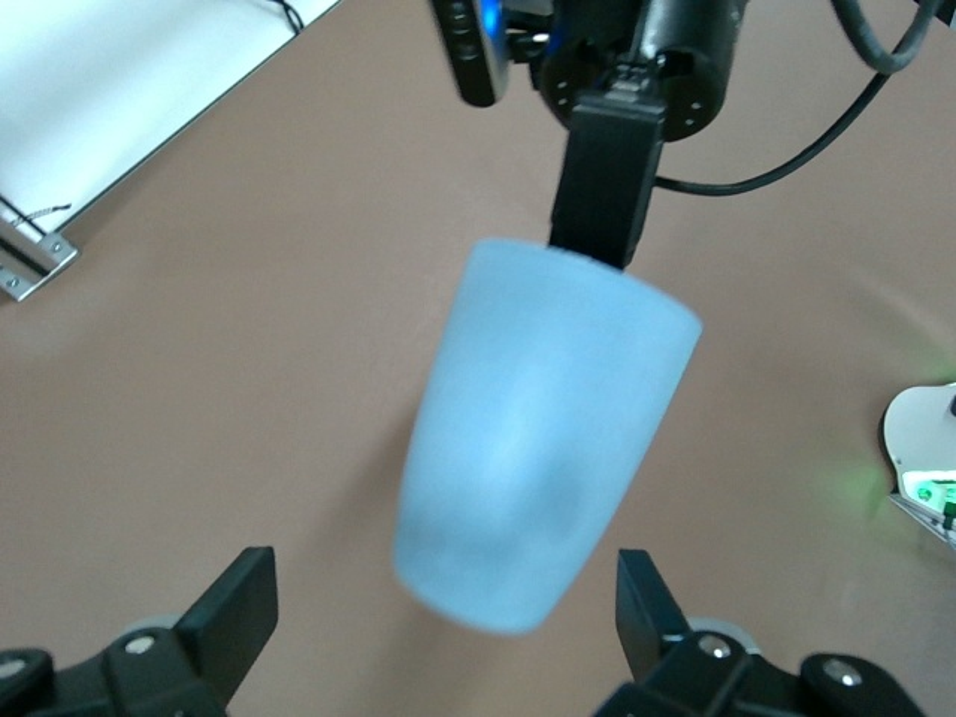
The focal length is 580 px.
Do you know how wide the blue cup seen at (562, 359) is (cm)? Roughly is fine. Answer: 8 cm
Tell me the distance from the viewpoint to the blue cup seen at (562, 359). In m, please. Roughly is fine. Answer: 0.20 m
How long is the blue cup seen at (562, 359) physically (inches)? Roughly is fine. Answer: 5 in
